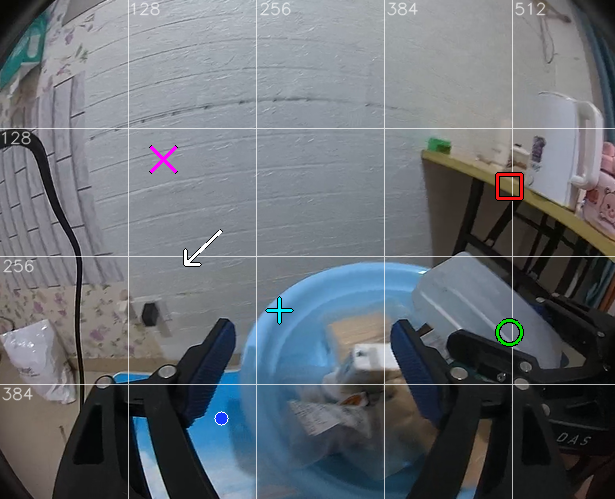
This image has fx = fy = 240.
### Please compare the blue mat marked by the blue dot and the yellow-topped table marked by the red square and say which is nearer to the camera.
blue mat

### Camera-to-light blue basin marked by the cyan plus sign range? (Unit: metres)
0.207

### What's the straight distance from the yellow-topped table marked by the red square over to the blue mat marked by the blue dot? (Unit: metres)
0.607

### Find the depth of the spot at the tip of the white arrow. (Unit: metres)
0.586

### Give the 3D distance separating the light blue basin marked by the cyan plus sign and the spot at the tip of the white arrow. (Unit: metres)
0.482

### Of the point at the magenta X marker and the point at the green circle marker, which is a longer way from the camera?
point at the magenta X marker

